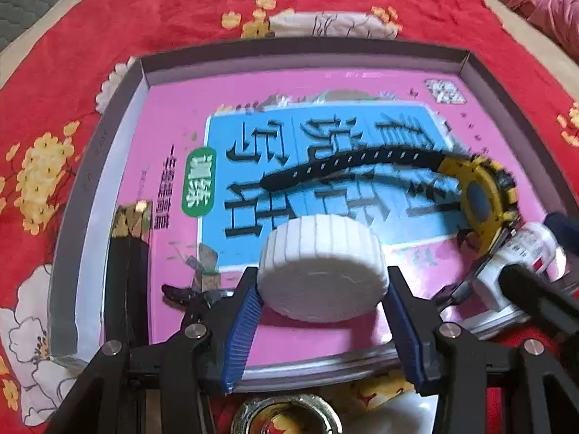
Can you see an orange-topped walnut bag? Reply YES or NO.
NO

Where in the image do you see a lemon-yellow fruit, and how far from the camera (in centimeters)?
not in view

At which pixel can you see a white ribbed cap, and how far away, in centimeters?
[323, 269], 9.7 centimeters

